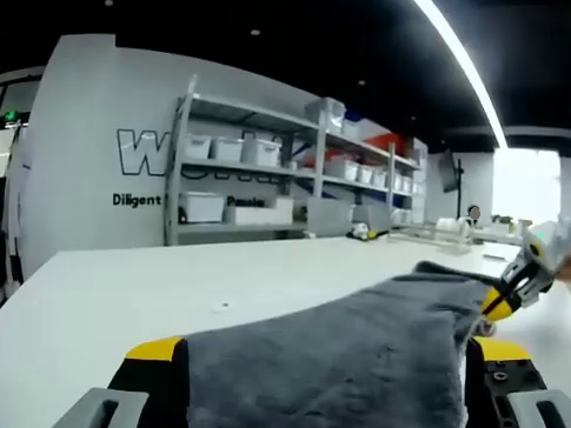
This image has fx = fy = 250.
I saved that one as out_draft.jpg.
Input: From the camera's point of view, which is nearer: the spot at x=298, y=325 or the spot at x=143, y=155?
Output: spot at x=298, y=325
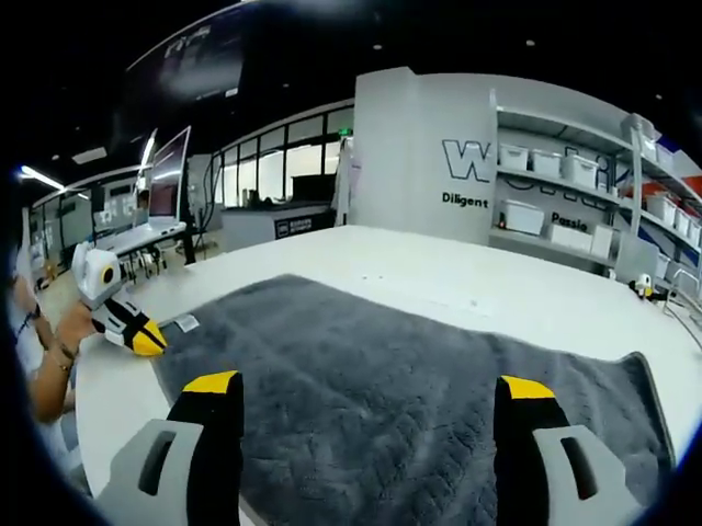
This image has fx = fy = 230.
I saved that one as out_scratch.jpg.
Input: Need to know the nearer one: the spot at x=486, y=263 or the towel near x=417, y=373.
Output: towel near x=417, y=373
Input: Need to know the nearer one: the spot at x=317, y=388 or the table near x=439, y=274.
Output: spot at x=317, y=388
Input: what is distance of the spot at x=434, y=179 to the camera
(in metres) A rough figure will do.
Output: 2.4
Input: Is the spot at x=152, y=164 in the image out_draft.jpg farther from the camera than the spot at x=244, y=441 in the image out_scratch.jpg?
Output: Yes.
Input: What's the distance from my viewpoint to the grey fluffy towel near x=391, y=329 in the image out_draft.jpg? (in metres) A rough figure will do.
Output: 0.3
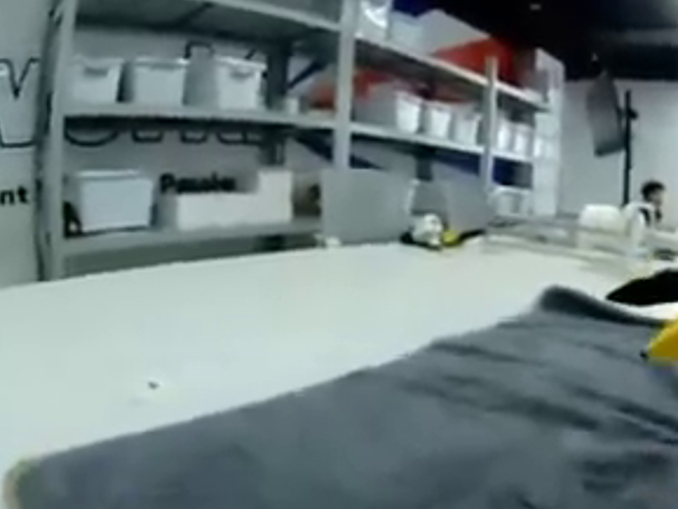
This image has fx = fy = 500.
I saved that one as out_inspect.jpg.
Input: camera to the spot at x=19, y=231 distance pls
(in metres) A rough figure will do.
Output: 2.1
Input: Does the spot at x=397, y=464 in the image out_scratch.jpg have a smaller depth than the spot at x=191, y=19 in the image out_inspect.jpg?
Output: Yes.
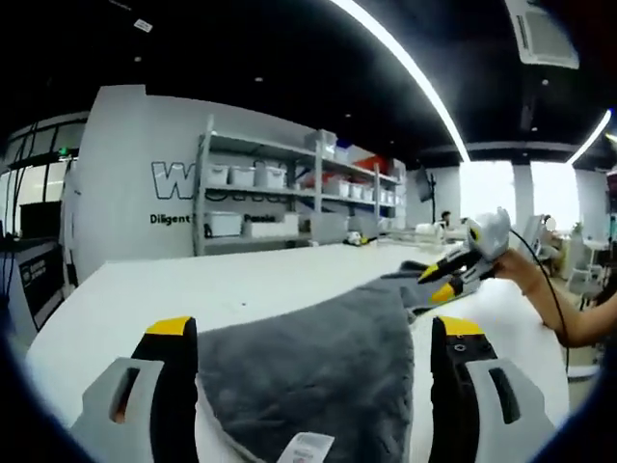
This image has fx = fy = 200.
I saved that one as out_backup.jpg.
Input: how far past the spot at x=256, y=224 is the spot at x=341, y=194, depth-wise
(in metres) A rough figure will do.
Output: 0.8
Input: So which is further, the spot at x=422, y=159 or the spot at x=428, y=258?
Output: spot at x=422, y=159
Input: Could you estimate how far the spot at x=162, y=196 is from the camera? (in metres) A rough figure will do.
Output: 1.9
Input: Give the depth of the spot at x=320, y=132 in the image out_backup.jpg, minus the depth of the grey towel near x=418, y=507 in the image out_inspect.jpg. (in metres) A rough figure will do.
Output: 2.6
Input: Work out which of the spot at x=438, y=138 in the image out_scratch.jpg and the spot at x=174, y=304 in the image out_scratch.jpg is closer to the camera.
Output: spot at x=174, y=304 in the image out_scratch.jpg
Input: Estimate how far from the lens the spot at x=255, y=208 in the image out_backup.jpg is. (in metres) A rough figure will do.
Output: 2.8
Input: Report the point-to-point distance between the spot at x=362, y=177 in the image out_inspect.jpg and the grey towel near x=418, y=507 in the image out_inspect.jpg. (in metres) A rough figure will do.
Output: 2.4
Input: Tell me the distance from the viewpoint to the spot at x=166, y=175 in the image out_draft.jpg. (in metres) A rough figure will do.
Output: 2.4
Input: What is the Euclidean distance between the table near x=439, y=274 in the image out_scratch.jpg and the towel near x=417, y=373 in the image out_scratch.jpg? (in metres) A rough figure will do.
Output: 0.3
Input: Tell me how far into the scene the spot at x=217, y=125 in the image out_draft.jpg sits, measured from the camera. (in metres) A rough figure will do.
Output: 2.6
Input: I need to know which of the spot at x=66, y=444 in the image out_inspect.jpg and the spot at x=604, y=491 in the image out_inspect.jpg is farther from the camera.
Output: spot at x=66, y=444 in the image out_inspect.jpg
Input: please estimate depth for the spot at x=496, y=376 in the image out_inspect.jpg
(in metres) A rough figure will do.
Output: 0.4
